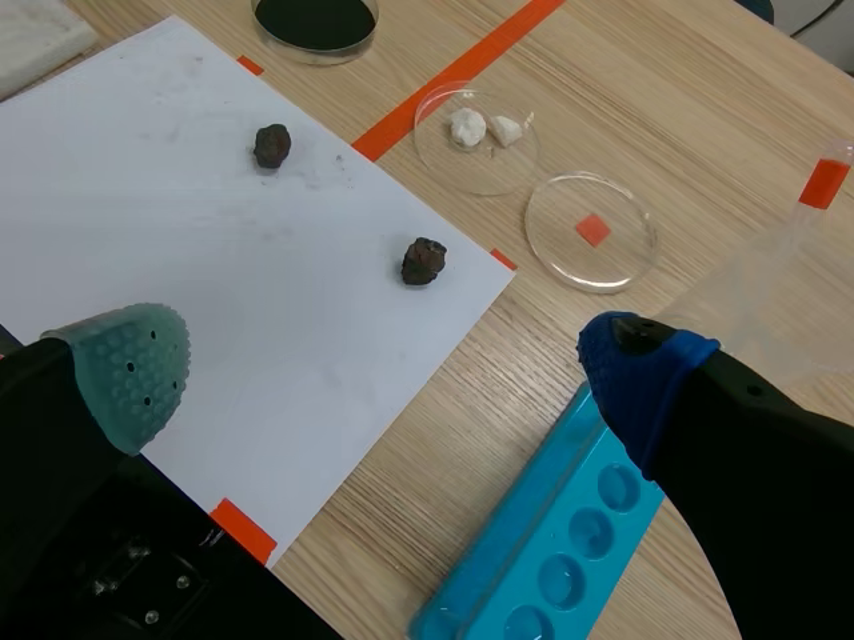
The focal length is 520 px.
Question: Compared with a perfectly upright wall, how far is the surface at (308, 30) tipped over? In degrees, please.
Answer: 89

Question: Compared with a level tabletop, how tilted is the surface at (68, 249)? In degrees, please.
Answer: 0

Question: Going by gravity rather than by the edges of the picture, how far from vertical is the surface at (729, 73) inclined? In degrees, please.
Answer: 90

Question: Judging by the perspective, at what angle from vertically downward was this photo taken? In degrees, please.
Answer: 24

